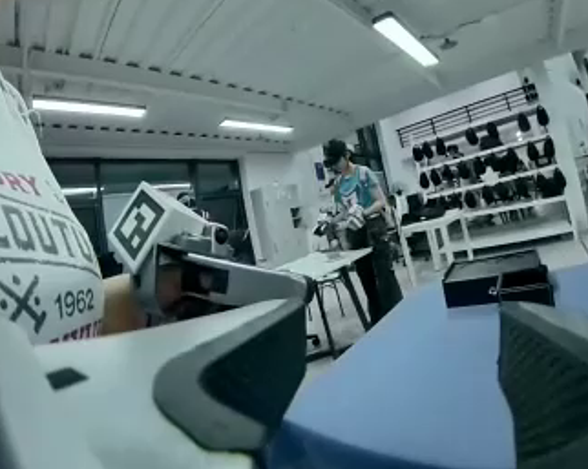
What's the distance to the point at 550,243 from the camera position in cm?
about 252 cm
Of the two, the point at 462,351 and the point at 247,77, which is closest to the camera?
the point at 462,351
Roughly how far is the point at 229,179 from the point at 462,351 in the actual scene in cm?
about 519 cm
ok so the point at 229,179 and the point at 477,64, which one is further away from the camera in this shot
the point at 229,179
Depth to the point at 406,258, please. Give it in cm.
about 291 cm
